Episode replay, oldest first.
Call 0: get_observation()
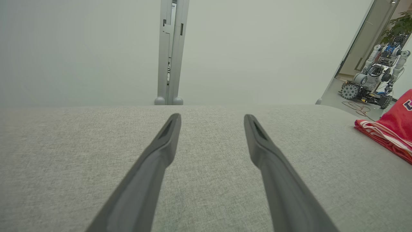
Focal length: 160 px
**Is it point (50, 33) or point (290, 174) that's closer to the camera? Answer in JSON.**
{"result": "point (290, 174)"}

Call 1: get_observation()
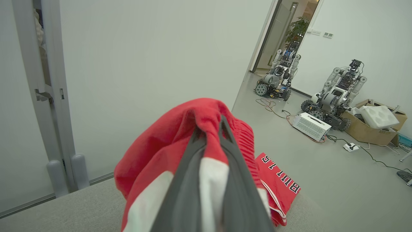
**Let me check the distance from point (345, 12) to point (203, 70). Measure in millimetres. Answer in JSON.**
{"result_mm": 3566}

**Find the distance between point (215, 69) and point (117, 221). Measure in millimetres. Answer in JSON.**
{"result_mm": 748}

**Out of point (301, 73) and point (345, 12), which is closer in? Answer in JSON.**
{"result": "point (345, 12)"}

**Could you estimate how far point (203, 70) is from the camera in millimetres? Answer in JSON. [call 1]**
{"result_mm": 801}

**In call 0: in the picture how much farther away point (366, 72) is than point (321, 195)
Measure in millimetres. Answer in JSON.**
{"result_mm": 2019}

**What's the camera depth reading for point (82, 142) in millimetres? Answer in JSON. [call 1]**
{"result_mm": 552}

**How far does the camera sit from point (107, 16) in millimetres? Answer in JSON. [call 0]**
{"result_mm": 425}

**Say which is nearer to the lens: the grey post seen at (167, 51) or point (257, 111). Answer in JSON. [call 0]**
{"result": "point (257, 111)"}

